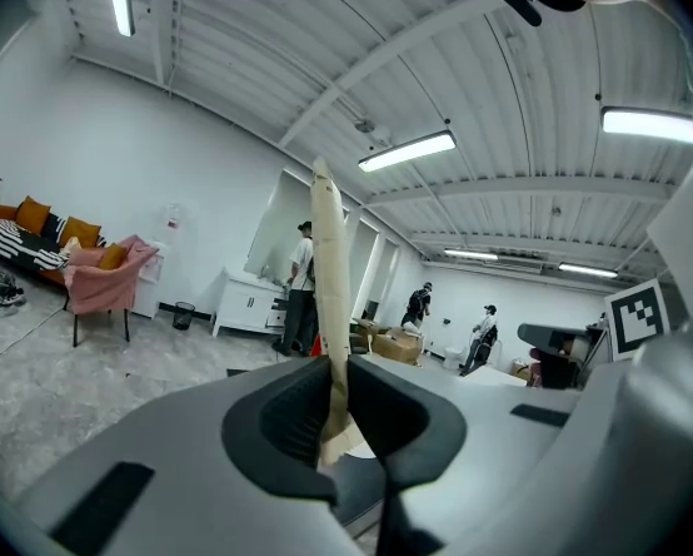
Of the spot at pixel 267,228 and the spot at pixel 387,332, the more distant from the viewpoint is the spot at pixel 387,332.
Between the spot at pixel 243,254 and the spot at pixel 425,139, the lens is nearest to the spot at pixel 425,139.
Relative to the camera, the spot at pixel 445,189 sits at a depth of 2.33 m.
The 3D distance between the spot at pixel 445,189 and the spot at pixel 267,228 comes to 2.64 m.
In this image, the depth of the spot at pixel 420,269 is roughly 5.64 m.
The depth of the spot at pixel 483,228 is 3.08 m.
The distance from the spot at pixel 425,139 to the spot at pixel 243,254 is 2.57 m.
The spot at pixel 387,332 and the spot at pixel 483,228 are 2.70 m apart.
